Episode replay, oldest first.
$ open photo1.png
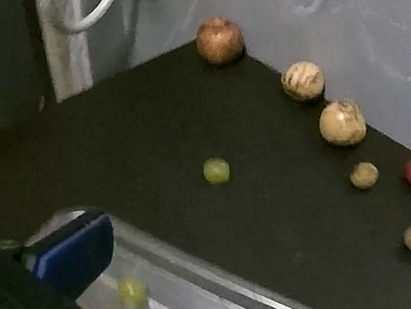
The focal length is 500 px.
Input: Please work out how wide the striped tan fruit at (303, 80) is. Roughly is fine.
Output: 2 in
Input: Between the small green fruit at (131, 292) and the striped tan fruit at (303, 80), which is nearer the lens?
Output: the small green fruit
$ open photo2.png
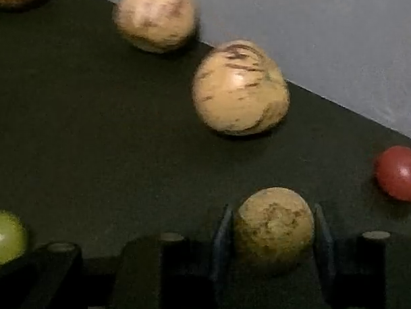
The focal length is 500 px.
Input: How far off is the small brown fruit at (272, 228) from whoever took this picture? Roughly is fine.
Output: 5 in
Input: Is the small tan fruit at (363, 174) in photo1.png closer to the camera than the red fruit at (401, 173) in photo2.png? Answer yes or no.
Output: no
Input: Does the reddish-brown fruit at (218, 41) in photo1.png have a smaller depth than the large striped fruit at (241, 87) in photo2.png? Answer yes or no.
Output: no
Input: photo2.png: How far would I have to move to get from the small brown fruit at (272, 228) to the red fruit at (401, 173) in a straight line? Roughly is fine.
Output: 6 in
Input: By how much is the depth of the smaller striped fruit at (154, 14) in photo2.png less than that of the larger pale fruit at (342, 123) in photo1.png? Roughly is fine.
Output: 10 in
